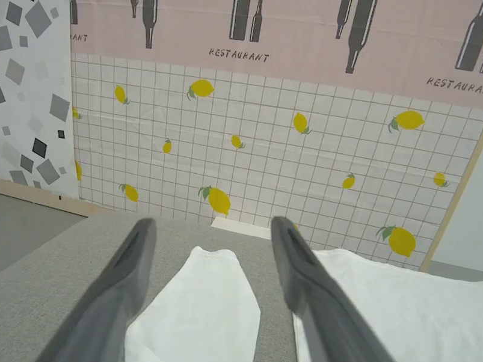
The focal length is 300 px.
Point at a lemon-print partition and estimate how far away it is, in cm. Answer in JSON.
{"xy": [275, 151], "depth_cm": 93.7}
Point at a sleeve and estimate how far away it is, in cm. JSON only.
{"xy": [191, 325], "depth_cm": 30.0}
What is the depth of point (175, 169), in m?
1.060
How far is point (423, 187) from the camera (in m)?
0.847
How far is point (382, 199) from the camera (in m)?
0.894
